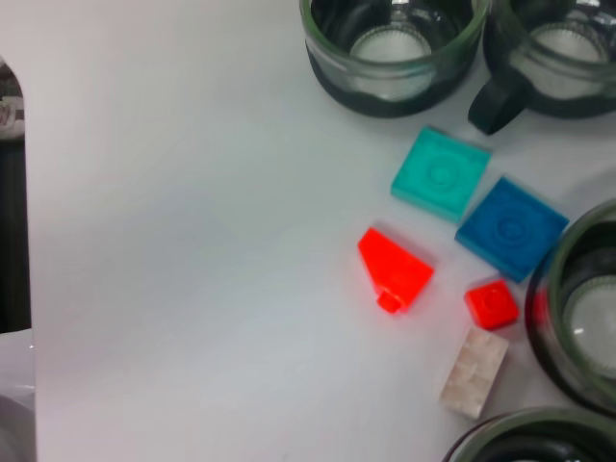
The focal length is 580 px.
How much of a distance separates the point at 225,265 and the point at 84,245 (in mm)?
67

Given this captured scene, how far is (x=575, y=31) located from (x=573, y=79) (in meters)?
0.063

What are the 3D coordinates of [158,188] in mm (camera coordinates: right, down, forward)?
(-73, -22, 274)

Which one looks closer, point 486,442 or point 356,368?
point 486,442

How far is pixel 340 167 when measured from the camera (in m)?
0.267

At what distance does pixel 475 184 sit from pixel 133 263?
0.154m

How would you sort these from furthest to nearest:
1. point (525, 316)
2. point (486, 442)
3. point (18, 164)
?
point (18, 164)
point (525, 316)
point (486, 442)

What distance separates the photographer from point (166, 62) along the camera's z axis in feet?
0.974

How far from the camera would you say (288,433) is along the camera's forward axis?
231 millimetres

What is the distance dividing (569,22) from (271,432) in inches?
8.87

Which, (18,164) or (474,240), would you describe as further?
(18,164)

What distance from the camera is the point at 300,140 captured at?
274mm

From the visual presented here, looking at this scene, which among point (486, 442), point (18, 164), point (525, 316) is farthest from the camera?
point (18, 164)

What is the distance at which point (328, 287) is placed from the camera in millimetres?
249

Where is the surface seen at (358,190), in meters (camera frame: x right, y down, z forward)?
(0.020, -0.020, 0.262)

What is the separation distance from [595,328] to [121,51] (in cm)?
25.7

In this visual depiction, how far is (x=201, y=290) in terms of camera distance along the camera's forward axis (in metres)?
0.255

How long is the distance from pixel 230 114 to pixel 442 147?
4.04 inches

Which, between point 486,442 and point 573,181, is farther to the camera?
point 573,181

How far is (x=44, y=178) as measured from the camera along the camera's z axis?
0.283m

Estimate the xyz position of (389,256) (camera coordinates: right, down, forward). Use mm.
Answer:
(31, 9, 241)

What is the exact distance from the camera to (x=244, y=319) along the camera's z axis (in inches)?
9.78

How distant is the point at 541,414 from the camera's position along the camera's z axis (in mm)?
187
